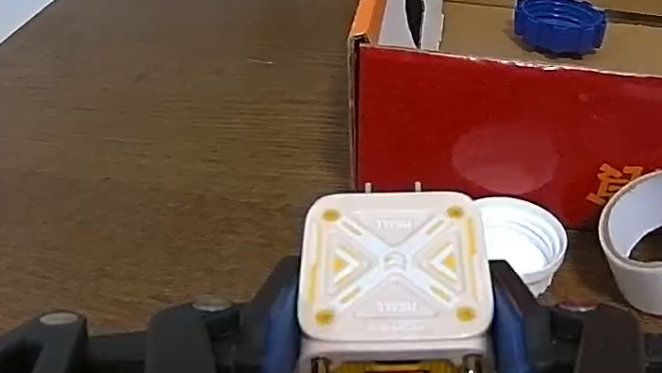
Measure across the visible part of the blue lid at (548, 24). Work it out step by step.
True size ≈ 5.2 cm
Opposite edges: (514, 21), (605, 29)
Size in the image = √((605 − 514)² + (29 − 21)²) = 91 px
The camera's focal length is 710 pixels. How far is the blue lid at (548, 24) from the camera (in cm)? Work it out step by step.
Depth = focal length × true size ÷ size in the image = 710 × 5.2 ÷ 91 = 40.6 cm
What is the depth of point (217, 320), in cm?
10.0
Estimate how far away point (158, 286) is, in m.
0.222
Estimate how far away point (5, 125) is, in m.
0.297
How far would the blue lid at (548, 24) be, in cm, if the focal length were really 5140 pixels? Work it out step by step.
Depth = focal length × true size ÷ size in the image = 5140 × 5.2 ÷ 91 = 293.7 cm
